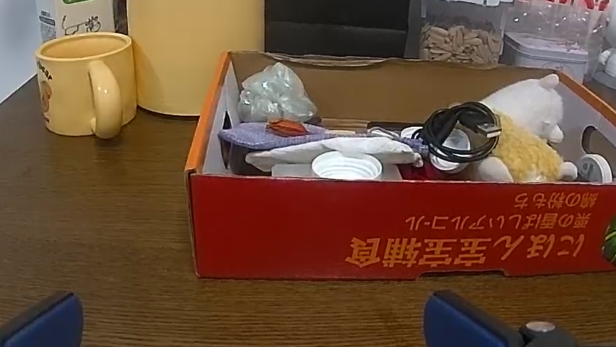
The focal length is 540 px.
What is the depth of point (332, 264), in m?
0.30
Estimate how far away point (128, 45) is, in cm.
49.0
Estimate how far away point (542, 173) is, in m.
0.30
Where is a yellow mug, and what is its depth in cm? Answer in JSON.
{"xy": [86, 93], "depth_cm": 46.4}
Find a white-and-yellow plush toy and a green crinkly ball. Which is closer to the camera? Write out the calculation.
White-and-yellow plush toy: pixel (520, 134), depth ≈ 32.0 cm
Green crinkly ball: pixel (274, 93), depth ≈ 44.1 cm
Comparison: 32.0 < 44.1
Closer: white-and-yellow plush toy
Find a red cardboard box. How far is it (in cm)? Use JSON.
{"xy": [429, 233], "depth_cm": 28.6}
